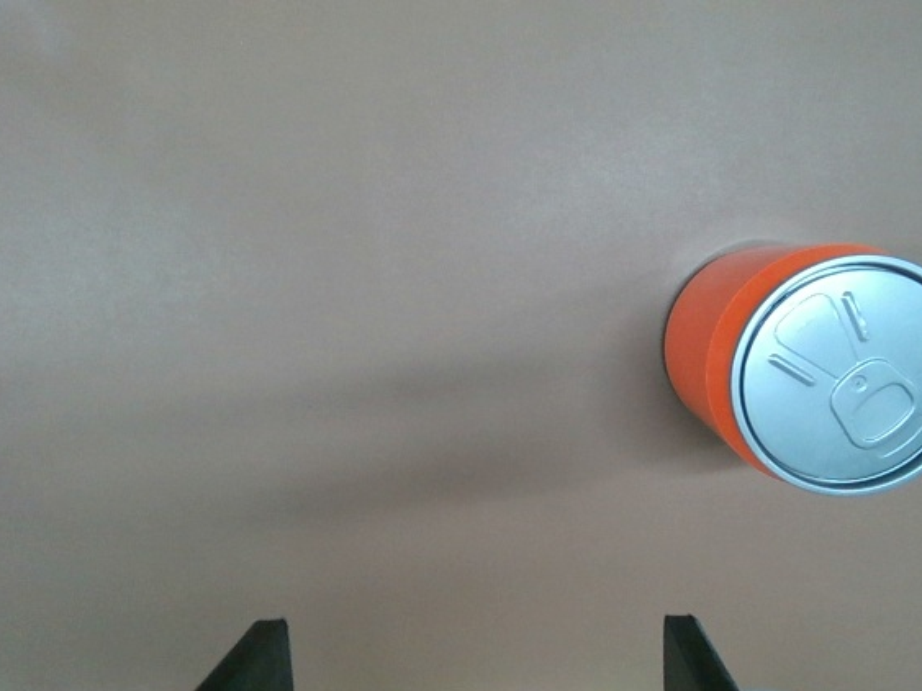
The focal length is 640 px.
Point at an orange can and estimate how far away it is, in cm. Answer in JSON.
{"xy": [831, 359], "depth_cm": 41.6}
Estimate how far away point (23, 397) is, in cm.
65.9
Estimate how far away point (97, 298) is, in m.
0.634
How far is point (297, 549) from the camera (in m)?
0.683
